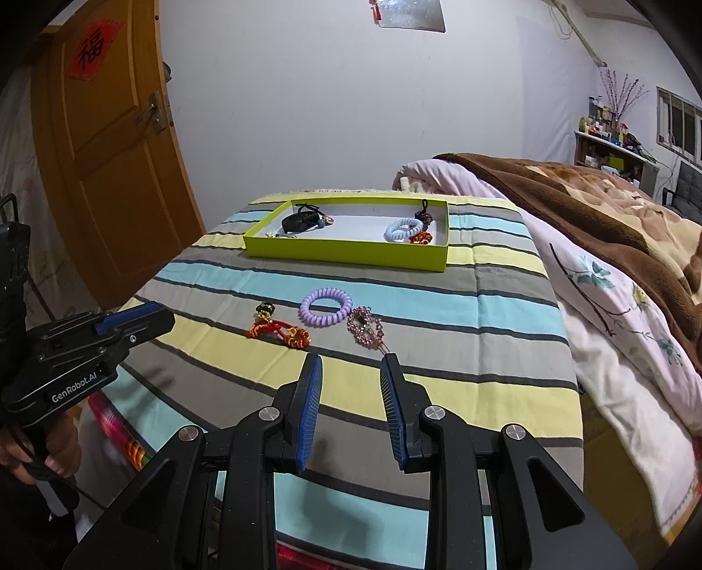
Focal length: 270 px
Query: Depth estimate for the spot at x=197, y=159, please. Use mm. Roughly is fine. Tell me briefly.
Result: Maybe 1128 mm.
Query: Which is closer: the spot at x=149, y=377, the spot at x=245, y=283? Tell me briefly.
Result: The spot at x=149, y=377, by the look of it.
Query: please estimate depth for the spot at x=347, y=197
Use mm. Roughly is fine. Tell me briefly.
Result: Estimated at 435 mm.
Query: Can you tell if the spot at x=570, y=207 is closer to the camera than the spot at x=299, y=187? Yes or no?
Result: yes
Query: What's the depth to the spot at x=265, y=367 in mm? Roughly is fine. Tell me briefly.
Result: Approximately 221 mm.
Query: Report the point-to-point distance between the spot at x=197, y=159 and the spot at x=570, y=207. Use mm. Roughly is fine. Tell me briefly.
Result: About 1571 mm, straight-line.
